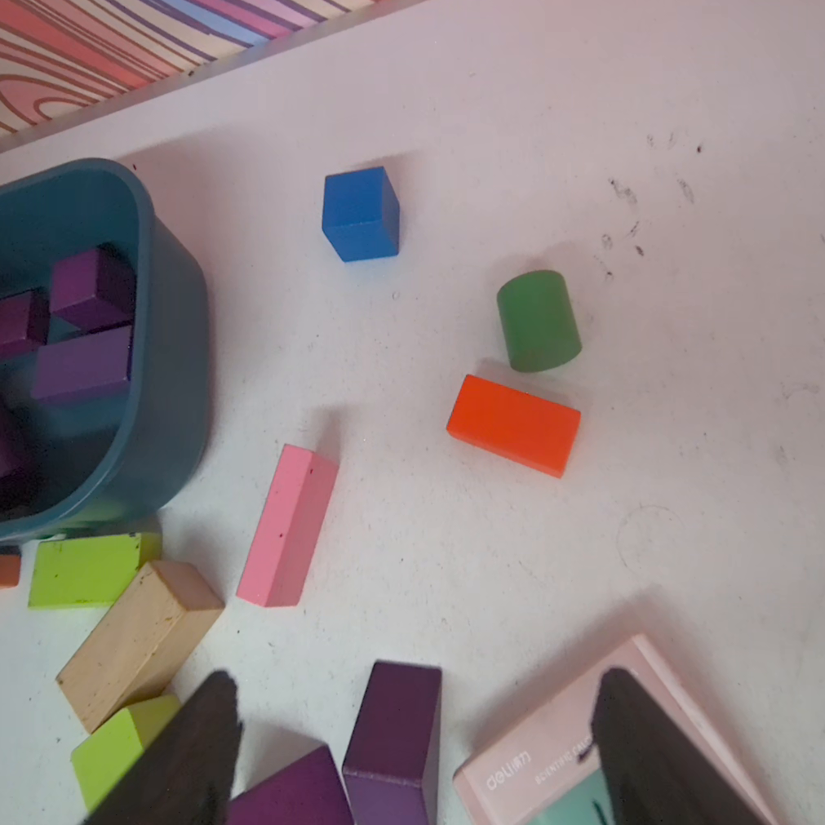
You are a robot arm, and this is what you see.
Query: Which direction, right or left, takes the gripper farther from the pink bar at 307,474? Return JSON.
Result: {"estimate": "right"}
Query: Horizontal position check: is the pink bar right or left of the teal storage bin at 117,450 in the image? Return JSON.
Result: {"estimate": "right"}
